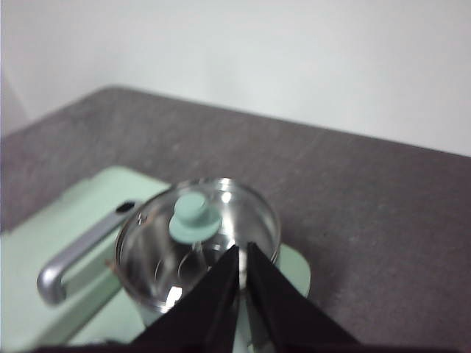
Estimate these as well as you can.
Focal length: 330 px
<question>Looking down the gripper's axis, how far ahead of the tips is the handle at [51, 290]?</question>
<answer>Approximately 0.157 meters.</answer>
<question>State the lateral offset of the handle at [51, 290] with respect to the gripper tips.</question>
<answer>0.184 meters left.</answer>
